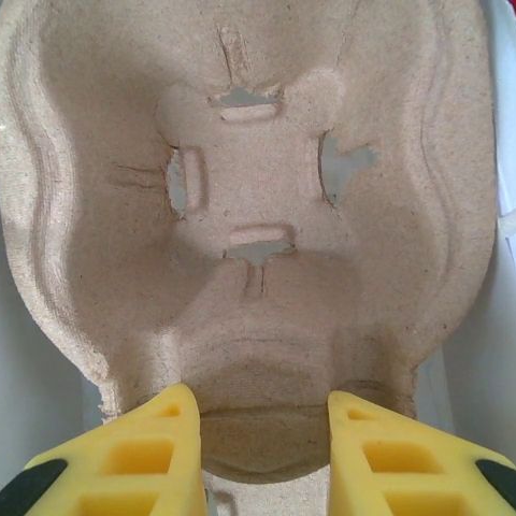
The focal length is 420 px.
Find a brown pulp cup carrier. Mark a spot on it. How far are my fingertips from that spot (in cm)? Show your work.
Where the fingertips would meet: pixel (270, 412), depth ~ 9.3 cm
Brown pulp cup carrier: pixel (243, 194), depth ~ 11.9 cm
Forward = object depth - fingertip depth = 11.9 - 9.3 = 2.6 cm
Right of the fingertips ~ -0.8 cm
Down from the fingertips ~ -5.2 cm
Distance = sqrt(forward**2 + right**2 + down**2) = sqrt(2.6**2 + (-0.8)**2 + (-5.2)**2) = 5.9 cm
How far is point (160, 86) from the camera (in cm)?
10.8
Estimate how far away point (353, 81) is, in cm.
10.3
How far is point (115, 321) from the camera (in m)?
0.09
